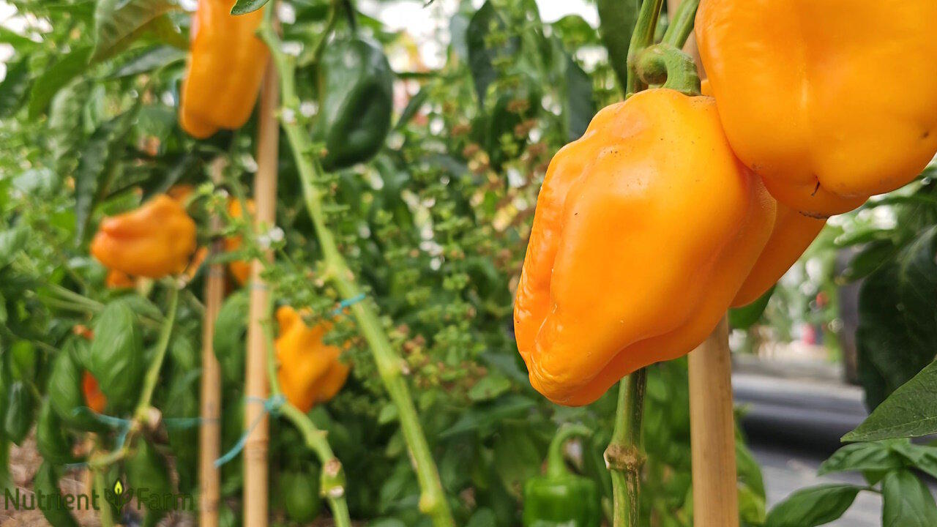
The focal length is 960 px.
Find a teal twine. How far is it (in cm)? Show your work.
Position in the image: (126, 427)
Edge pixels: (66, 464), (211, 419)
Span in the image = √((211 - 66)² + (464 - 419)²) = 152 px
Physical span ≈ 11.7 cm
Depth = focal length × physical span / span in the image = 960 × 11.7 / 152 = 73.9 cm
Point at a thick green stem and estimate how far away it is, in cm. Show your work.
Position in the image: (353, 290)
Edge pixels: (260, 32), (443, 523)
Span in the image = √((443 - 260)² + (523 - 32)²) = 524 px
Physical span ≈ 32.4 cm
Depth = focal length × physical span / span in the image = 960 × 32.4 / 524 = 59.4 cm
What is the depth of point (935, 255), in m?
0.56
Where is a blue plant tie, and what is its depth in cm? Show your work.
Position in the image: (243, 440)
Edge pixels: (218, 466), (278, 395)
Span in the image = √((278 - 218)² + (466 - 395)²) = 93 px
Physical span ≈ 6.4 cm
Depth = focal length × physical span / span in the image = 960 × 6.4 / 93 = 66.1 cm
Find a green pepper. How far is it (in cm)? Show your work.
Position in the image: (353, 102)
Edge pixels: (347, 167), (360, 37)
Span in the image = √((360 - 347)² + (167 - 37)²) = 131 px
Physical span ≈ 8.9 cm
Depth = focal length × physical span / span in the image = 960 × 8.9 / 131 = 65.2 cm
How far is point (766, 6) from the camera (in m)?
0.40
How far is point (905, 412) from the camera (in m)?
0.41
